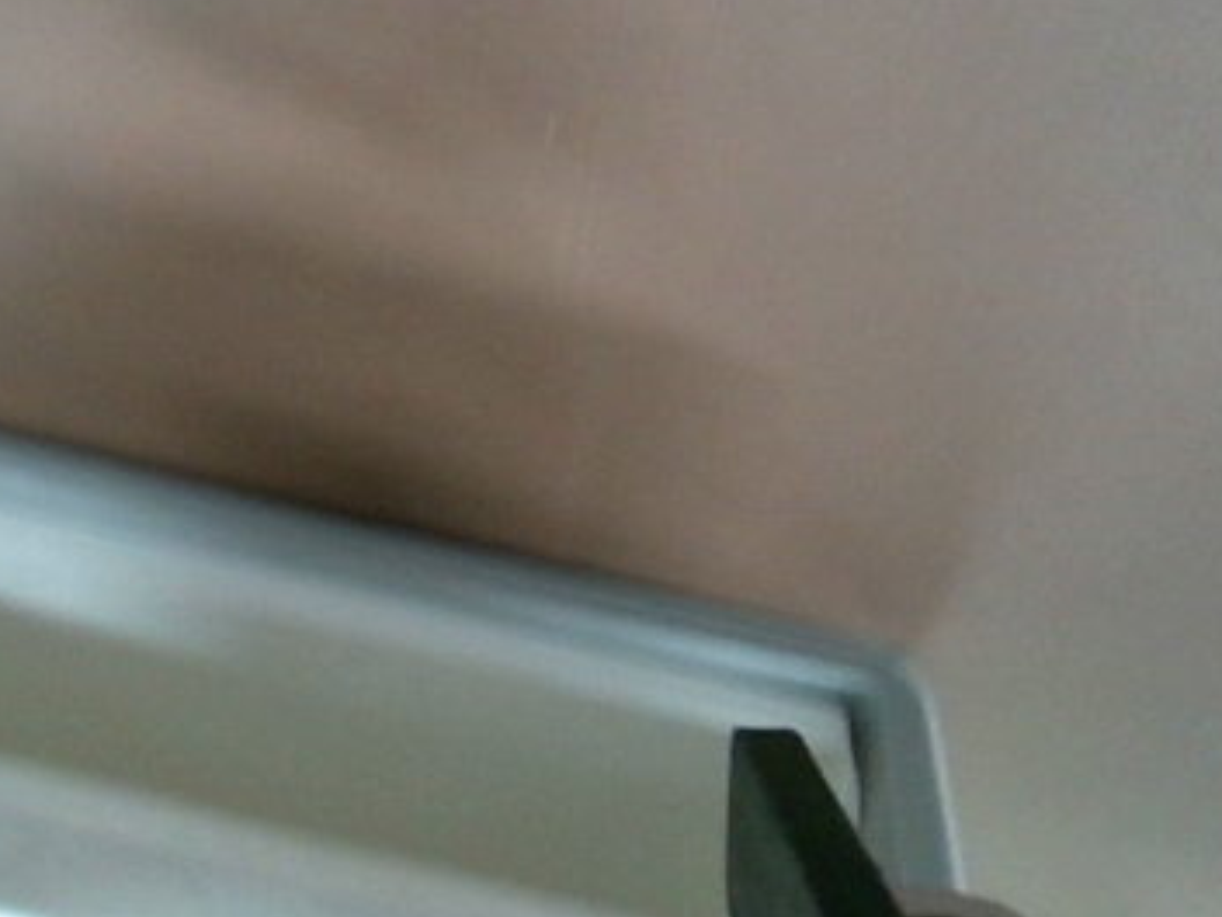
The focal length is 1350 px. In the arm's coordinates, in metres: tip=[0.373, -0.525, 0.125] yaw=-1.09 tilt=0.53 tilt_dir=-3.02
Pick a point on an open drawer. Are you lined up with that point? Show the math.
Open drawer: at (338, 578)
Spot straight below the gripper: (495, 242)
Error right in the image ≈ -0.034 m
Error up in the image ≈ -0.088 m
Image right, in the arm's axes = (cos(yaw), sin(yaw)) = (cos(-1.09), sin(-1.09)) = (0.462, -0.887)
Image up, in the arm's axes = (-sin(yaw), cos(yaw)) = (0.887, 0.462)
Move = error right × image right + error up × image up = -0.034 × (0.462, -0.887) + (-0.088) × (0.887, 0.462) = (-0.094, -0.010) m
Target = tip + move = (0.373, -0.525) + (-0.094, -0.010) = (0.279, -0.535) m
Distance to move = √((-0.094)² + (-0.010)²) = 0.095 m
Lined up (within 0.02 m)? 0.095 ≥ 0.02, so no
